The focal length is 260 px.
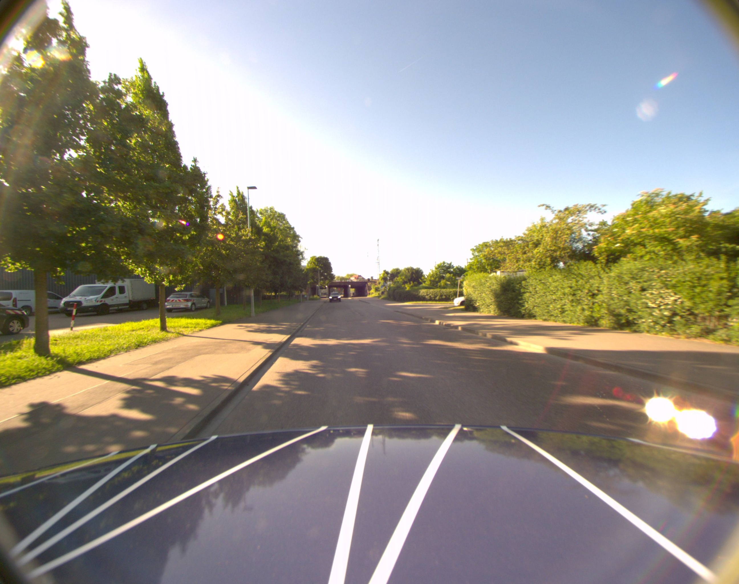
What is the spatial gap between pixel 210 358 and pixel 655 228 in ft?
41.2

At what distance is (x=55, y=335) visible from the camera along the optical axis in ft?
33.5

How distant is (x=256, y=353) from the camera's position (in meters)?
7.28

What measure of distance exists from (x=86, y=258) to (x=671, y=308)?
14.3 meters

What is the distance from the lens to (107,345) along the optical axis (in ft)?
25.8

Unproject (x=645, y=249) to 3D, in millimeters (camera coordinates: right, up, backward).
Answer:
(7492, 1223, -7087)

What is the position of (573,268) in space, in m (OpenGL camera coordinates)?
(7.43, 0.98, -9.51)

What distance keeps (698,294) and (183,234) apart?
12.4 metres

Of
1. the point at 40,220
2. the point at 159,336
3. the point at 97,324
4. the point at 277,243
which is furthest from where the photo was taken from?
the point at 277,243

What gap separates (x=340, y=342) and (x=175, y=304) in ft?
52.5

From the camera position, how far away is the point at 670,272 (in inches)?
268

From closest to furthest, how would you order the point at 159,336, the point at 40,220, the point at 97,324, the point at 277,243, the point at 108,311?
the point at 40,220, the point at 159,336, the point at 97,324, the point at 108,311, the point at 277,243

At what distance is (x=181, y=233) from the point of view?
6.29 metres

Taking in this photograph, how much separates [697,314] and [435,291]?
85.9ft

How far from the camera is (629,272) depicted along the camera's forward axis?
7621 millimetres

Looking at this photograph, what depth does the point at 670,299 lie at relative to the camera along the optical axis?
6.80m

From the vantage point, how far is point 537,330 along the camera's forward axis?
8453 mm

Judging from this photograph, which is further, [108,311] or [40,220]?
[108,311]

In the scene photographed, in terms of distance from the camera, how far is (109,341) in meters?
8.40

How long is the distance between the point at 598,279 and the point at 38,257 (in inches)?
570

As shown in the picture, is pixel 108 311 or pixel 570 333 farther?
pixel 108 311

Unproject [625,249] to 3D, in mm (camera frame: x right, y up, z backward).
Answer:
(7865, 1400, -8025)

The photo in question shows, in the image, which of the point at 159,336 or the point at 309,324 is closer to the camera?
the point at 159,336
